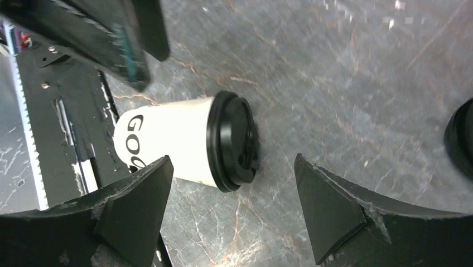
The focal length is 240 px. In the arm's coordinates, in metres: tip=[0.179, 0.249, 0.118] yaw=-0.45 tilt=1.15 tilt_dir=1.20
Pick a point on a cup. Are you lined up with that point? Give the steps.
Cup: pixel (201, 130)
Where the gripper would land if lowered straight down: (246, 170)
Offset right in the image ≈ -0.030 m
Offset up in the image ≈ 0.029 m
Image right, in the arm's axes = (cos(yaw), sin(yaw)) = (cos(-0.45), sin(-0.45)) = (0.900, -0.435)
Image up, in the arm's axes = (-sin(yaw), cos(yaw)) = (0.435, 0.900)
Move = offset right × image right + offset up × image up = -0.030 × (0.900, -0.435) + 0.029 × (0.435, 0.900) = (-0.014, 0.039) m
Target = tip + move = (0.179, 0.249) + (-0.014, 0.039) = (0.165, 0.288) m
Distance to move = √((-0.014)² + 0.039²) = 0.041 m
Lined up (within 0.02 m)? 0.041 ≥ 0.02, so no
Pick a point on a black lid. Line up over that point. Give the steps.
Black lid: pixel (232, 133)
Where the gripper would land if lowered straight down: (246, 170)
Offset right in the image ≈ -0.007 m
Offset up in the image ≈ 0.026 m
Image right, in the arm's axes = (cos(yaw), sin(yaw)) = (cos(-0.45), sin(-0.45)) = (0.900, -0.435)
Image up, in the arm's axes = (-sin(yaw), cos(yaw)) = (0.435, 0.900)
Move = offset right × image right + offset up × image up = -0.007 × (0.900, -0.435) + 0.026 × (0.435, 0.900) = (0.005, 0.026) m
Target = tip + move = (0.179, 0.249) + (0.005, 0.026) = (0.184, 0.275) m
Distance to move = √(0.005² + 0.026²) = 0.026 m
Already lined up (within 0.02 m)? 0.026 ≥ 0.02, so no
